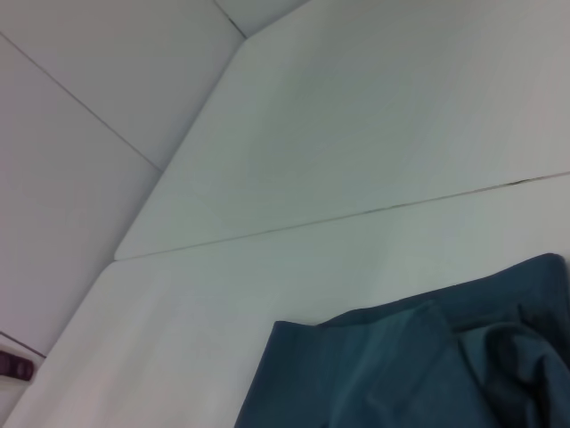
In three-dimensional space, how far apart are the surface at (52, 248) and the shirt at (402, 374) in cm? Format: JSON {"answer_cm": 66.5}
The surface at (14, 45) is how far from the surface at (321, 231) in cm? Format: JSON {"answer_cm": 60.1}
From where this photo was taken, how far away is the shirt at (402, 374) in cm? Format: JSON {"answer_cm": 36.3}
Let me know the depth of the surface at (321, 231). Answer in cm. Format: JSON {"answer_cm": 54.8}
